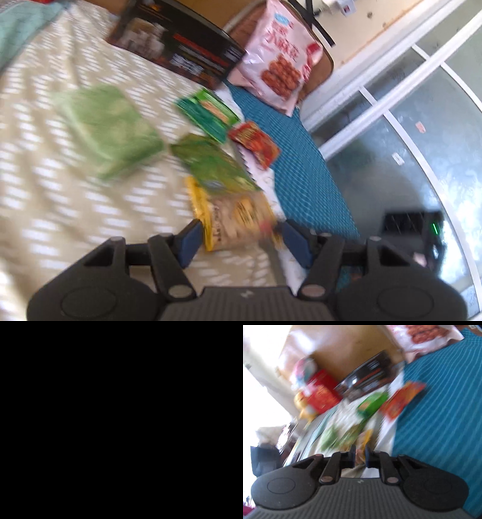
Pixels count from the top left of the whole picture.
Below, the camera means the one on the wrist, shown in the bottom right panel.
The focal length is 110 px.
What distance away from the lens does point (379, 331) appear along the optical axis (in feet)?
1.073

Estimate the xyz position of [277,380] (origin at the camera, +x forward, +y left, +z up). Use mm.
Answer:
(758, 736, 361)

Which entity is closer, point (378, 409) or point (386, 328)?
point (378, 409)

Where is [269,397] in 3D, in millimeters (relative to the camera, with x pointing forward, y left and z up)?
(748, 805, 211)

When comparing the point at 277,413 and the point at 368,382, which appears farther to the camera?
the point at 277,413

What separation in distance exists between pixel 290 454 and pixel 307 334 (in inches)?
28.51

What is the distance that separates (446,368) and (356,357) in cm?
40.7

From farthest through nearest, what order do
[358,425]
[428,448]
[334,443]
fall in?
1. [334,443]
2. [358,425]
3. [428,448]

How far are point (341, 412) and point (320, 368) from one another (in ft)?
1.129

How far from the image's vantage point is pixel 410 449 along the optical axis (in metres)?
0.123

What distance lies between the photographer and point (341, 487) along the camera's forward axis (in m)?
0.052

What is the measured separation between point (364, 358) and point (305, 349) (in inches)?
13.81

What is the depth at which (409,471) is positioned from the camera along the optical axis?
0.203ft

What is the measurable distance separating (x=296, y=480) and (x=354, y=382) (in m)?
0.333

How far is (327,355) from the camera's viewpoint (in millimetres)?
480

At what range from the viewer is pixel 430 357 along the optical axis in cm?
20.7

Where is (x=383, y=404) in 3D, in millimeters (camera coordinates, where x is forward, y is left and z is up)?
(226, -51, 33)

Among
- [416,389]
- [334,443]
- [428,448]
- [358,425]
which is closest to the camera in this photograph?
[428,448]

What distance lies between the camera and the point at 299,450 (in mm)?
488

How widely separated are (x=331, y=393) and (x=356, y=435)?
39.3cm

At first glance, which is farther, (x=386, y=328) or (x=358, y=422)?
(x=386, y=328)

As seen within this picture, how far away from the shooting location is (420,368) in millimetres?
210

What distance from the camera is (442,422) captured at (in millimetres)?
107
